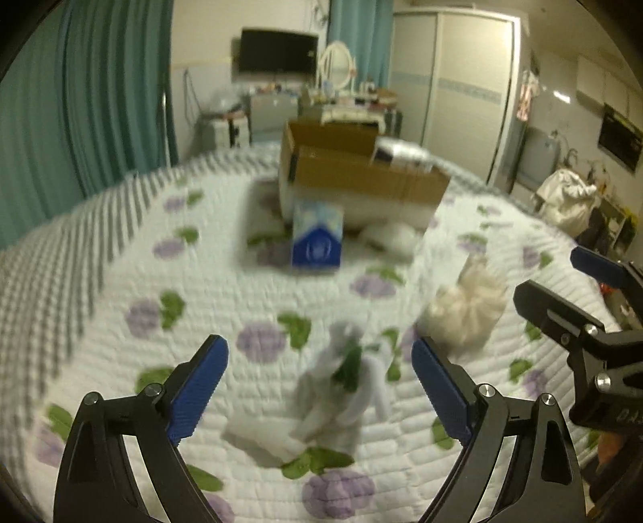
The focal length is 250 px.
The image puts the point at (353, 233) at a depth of 0.302 m.
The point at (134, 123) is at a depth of 1.199 m.
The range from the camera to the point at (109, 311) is 0.188 m.
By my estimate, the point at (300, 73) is 1.644 m from the camera.
